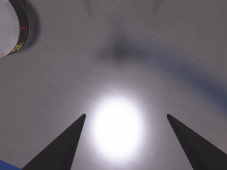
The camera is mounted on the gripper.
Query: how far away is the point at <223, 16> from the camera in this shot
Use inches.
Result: Maybe 8.7 inches.
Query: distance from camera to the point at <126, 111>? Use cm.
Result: Close to 27.0 centimetres.
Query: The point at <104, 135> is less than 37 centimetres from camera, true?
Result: Yes
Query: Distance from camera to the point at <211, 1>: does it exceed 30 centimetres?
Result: No
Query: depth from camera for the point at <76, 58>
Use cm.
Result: Maybe 24.2 centimetres.
